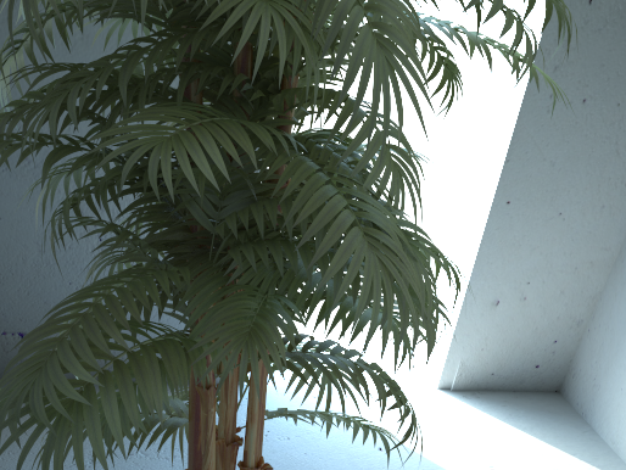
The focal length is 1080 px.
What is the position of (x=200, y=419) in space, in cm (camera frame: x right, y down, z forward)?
(-18, 29, 175)

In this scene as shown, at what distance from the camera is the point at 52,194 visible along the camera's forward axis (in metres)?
1.88

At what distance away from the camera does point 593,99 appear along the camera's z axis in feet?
9.20

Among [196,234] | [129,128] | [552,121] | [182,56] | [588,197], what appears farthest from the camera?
[588,197]

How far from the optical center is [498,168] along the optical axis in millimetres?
3021

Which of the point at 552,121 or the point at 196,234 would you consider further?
the point at 552,121

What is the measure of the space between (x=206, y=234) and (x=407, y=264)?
46cm

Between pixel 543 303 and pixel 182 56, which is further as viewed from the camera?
pixel 543 303

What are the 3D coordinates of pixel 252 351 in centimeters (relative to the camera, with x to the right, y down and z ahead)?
(-7, 14, 134)

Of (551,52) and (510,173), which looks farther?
(510,173)

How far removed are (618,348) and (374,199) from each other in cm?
204

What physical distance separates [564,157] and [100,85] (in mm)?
1775

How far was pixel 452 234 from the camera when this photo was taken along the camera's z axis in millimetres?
3601

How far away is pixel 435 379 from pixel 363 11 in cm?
267

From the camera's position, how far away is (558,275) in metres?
3.32

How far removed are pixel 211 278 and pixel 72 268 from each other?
1.77 meters

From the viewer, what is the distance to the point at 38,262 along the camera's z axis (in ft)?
10.6

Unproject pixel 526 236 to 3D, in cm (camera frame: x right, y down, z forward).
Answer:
(64, 1, 319)

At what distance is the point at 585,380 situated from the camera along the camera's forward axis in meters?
3.51

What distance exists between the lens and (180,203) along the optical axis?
1.58m

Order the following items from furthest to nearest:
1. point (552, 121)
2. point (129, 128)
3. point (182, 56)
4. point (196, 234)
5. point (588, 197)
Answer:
point (588, 197), point (552, 121), point (196, 234), point (182, 56), point (129, 128)

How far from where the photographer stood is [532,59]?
1506 mm

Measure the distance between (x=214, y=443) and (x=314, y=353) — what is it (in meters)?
0.21
